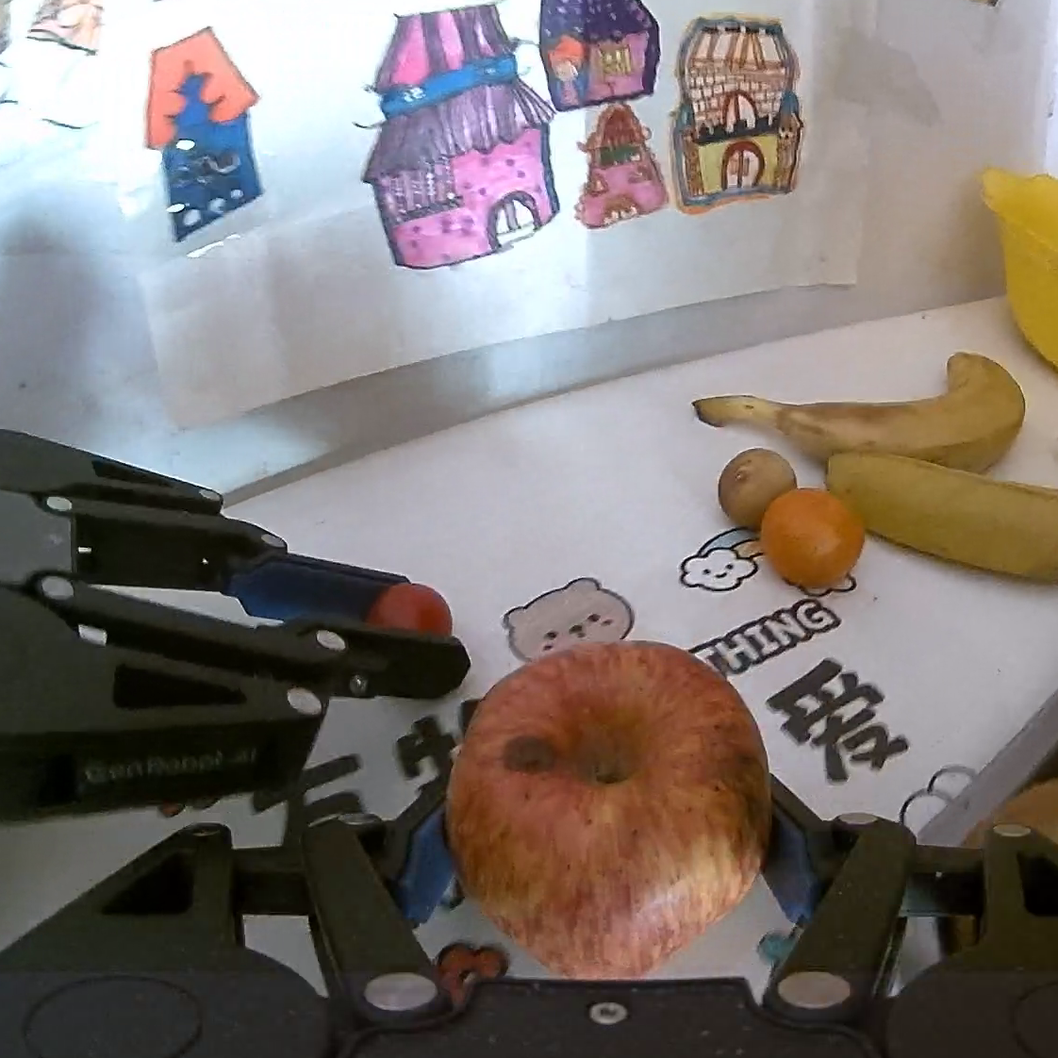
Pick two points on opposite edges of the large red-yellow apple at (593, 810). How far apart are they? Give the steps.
Physical size ≈ 5.1 cm
Endpoints: (446, 810), (771, 810)
Size in pixels = 771 - 446 = 325 px
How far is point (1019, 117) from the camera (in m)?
0.34
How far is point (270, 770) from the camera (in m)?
0.12
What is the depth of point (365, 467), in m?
0.28
